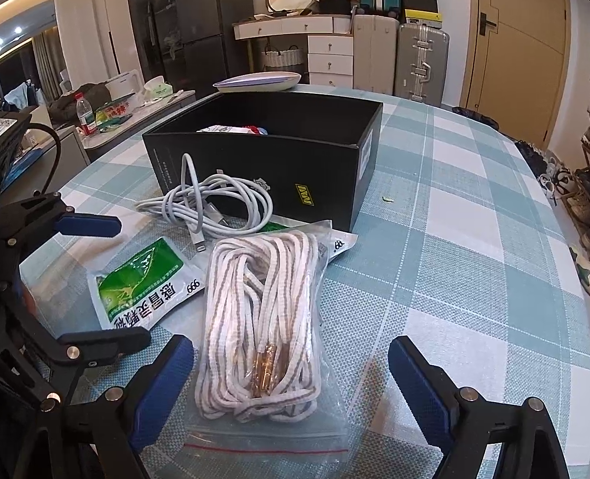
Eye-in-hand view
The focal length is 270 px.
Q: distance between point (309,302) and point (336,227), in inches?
~2.8in.
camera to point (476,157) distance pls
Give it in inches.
~12.1in.
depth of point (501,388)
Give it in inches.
~4.0in.
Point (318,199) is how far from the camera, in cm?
~17.0cm.
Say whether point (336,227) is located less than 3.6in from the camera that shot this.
No.
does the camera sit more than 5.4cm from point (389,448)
Yes.
